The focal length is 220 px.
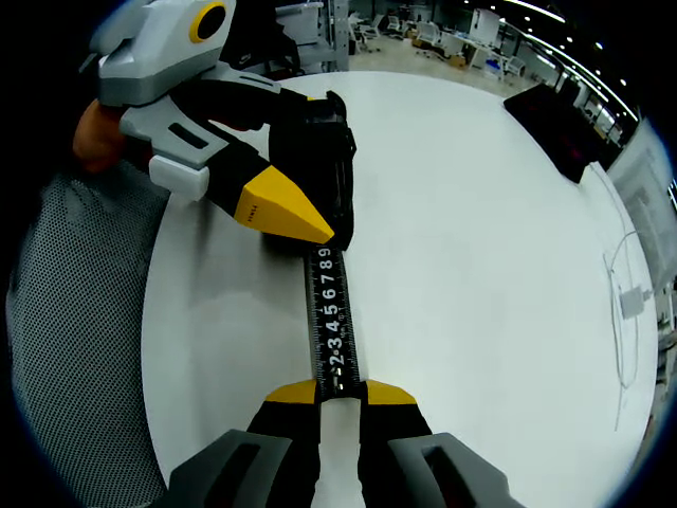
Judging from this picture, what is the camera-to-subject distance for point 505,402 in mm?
108

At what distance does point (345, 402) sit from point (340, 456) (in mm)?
39

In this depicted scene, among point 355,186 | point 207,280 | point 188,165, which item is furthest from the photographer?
point 355,186

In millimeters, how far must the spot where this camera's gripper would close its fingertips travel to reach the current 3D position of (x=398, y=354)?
33

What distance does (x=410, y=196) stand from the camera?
168mm

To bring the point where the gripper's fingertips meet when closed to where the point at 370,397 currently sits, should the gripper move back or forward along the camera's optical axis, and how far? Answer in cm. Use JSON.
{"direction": "back", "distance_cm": 4.0}

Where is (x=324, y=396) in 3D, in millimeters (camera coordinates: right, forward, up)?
(-8, 99, -63)

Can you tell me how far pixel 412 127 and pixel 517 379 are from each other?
0.855 feet

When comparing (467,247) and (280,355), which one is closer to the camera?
(280,355)

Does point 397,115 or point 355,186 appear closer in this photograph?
point 355,186

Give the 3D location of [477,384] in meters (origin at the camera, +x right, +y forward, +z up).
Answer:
(0.092, 0.116, -0.078)

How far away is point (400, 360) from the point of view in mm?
126

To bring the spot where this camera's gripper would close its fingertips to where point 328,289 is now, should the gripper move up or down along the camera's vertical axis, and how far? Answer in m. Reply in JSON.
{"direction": "up", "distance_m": 0.051}

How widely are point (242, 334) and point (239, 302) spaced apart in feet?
0.075

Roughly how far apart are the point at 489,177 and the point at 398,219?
0.401 feet

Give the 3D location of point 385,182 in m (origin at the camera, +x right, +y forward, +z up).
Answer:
(0.037, 0.173, 0.072)

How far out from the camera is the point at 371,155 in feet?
0.609

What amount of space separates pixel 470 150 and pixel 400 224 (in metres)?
0.142

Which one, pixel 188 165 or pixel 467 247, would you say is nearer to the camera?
pixel 188 165

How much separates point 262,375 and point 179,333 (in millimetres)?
77

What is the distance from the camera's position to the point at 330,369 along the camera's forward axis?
0.106m

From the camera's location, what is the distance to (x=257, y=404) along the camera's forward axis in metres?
0.117

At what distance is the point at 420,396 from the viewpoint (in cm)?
11.7

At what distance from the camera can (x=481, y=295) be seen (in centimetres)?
13.7

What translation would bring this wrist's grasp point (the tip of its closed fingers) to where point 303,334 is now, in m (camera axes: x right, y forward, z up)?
(-0.027, 0.008, 0.021)

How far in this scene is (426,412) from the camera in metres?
0.113

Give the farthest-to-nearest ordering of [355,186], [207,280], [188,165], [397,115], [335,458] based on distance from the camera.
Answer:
1. [397,115]
2. [355,186]
3. [207,280]
4. [335,458]
5. [188,165]
